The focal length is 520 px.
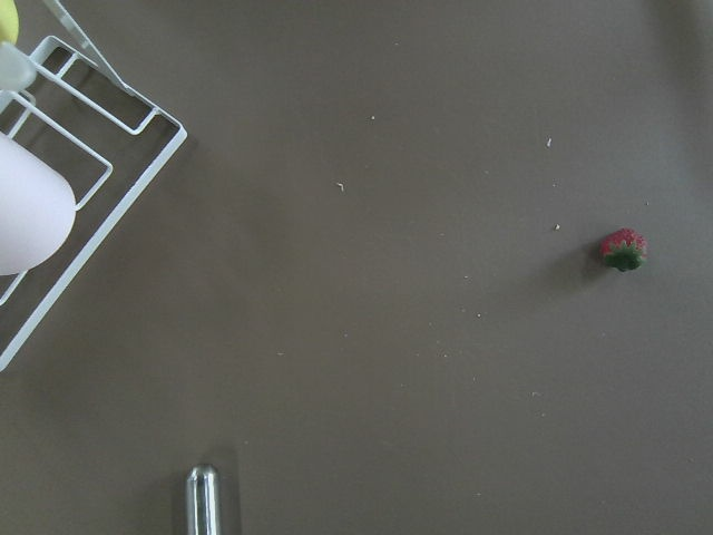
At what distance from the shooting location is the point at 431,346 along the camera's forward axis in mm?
400

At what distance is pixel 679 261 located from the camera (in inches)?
16.57

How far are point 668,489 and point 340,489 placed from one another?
25.3cm

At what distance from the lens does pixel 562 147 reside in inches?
16.79

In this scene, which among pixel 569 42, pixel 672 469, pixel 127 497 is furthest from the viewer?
pixel 569 42

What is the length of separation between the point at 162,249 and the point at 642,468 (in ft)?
1.330

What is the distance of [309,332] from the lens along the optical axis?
15.55 inches

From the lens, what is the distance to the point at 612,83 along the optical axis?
0.437 metres

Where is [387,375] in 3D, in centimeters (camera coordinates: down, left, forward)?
(8.0, -2.3, 39.5)

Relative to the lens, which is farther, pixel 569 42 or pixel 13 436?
pixel 569 42

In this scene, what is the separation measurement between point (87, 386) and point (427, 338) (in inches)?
10.03

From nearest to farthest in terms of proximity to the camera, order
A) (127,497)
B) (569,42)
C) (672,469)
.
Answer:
1. (127,497)
2. (672,469)
3. (569,42)

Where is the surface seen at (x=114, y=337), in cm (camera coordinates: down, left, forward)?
(5.0, 18.1, 38.5)

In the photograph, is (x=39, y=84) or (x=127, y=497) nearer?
(x=127, y=497)

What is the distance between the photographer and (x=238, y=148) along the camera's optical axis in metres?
0.409

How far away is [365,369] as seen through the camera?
394 mm

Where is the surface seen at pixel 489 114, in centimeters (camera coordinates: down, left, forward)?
(-12.8, -10.9, 42.6)

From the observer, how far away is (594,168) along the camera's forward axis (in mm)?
426

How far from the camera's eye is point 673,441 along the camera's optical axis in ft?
1.319

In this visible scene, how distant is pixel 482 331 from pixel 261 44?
291 mm

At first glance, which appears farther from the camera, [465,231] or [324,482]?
[465,231]

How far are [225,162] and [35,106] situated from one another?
0.149 meters

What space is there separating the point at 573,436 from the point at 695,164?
0.816 ft
